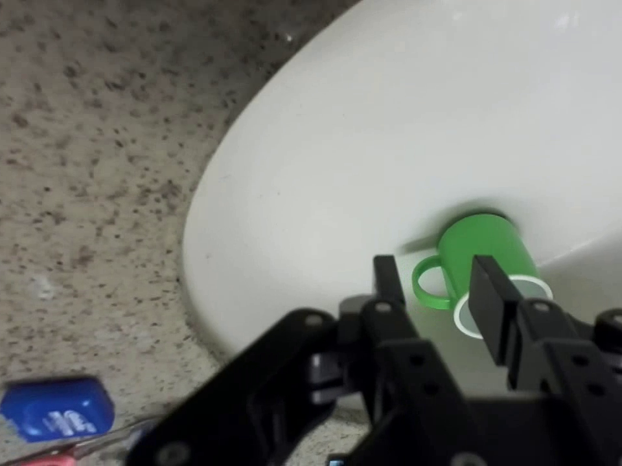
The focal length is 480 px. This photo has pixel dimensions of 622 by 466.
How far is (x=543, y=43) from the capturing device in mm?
289

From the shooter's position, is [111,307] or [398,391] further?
[111,307]

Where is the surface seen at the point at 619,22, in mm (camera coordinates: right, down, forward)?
(192, -131, 282)

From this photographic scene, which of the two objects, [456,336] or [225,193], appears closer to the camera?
[225,193]

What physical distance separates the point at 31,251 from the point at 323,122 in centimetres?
18.0

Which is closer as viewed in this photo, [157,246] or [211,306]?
[157,246]

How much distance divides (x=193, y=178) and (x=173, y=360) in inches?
5.05

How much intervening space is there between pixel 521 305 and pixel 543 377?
31mm

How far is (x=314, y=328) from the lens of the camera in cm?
11.6

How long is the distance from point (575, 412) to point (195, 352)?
233mm

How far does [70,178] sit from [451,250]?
0.286 metres

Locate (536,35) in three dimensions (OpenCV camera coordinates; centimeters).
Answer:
(14.0, -12.3, 28.6)

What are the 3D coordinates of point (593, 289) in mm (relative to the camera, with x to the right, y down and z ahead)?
(256, 52, 414)

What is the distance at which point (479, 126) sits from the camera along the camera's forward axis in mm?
329

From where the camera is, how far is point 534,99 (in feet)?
1.040

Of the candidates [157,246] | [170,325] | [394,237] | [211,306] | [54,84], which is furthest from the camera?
[394,237]

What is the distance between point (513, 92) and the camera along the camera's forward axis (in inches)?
12.27

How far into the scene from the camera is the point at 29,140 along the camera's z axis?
189 mm

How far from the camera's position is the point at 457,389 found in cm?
8.8

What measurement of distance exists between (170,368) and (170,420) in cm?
21.1

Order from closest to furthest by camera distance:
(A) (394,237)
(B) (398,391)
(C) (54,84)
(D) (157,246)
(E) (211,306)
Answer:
(B) (398,391), (C) (54,84), (D) (157,246), (E) (211,306), (A) (394,237)

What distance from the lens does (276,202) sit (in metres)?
0.342

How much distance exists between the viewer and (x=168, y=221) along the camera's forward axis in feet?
0.717
